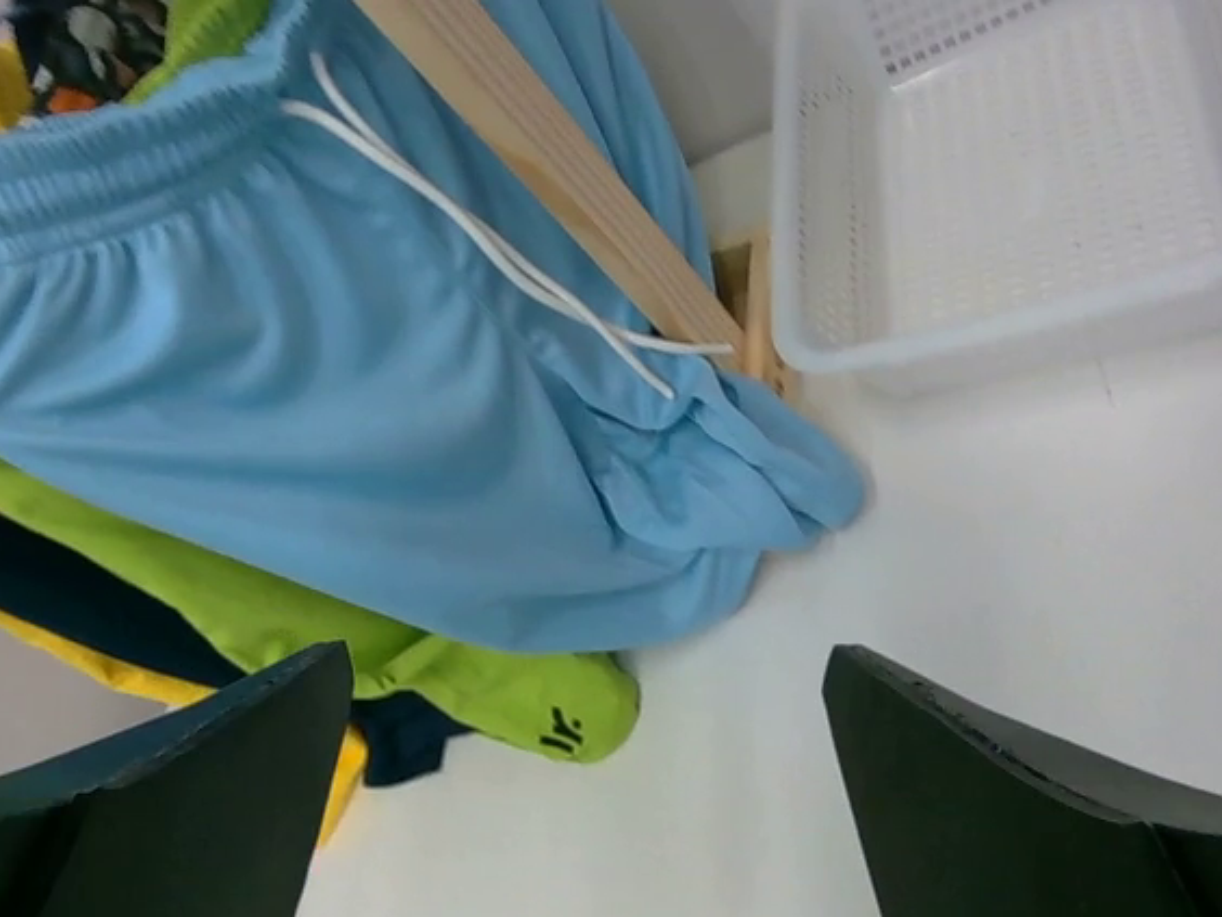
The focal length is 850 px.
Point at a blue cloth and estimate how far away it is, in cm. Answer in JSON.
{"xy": [226, 334], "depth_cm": 34.8}
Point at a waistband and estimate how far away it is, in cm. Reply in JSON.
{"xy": [63, 183], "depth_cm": 31.2}
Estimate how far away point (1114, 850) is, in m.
0.07
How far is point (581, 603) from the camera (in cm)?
48.4
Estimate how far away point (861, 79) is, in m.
0.54
